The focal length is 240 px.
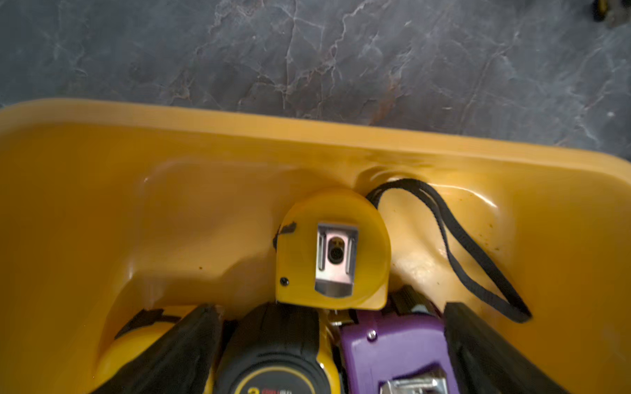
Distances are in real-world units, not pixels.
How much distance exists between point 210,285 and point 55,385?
68 mm

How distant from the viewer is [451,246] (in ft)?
0.453

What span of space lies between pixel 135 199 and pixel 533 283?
0.222 m

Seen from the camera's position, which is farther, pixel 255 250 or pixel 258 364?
pixel 255 250

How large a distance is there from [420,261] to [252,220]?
0.101 metres

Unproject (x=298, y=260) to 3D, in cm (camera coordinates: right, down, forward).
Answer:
(-0.8, 2.7, 11.1)

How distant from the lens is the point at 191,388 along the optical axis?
0.086 m

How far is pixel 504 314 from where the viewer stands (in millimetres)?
132

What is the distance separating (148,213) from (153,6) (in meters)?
0.098

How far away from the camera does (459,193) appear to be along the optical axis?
0.133 metres

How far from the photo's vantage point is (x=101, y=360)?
4.58 inches

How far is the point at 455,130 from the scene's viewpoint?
12.8 cm

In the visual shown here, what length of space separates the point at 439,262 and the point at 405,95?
93 mm

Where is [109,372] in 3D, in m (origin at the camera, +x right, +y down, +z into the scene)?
(-0.094, 0.075, 0.114)

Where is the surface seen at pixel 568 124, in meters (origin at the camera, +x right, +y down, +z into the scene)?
(0.147, -0.039, 0.129)

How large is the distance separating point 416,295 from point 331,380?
5.9cm

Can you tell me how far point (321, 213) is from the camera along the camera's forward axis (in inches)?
4.25

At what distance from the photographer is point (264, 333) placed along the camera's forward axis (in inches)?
4.43

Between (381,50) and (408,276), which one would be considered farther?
(408,276)

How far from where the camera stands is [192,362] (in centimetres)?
8.8
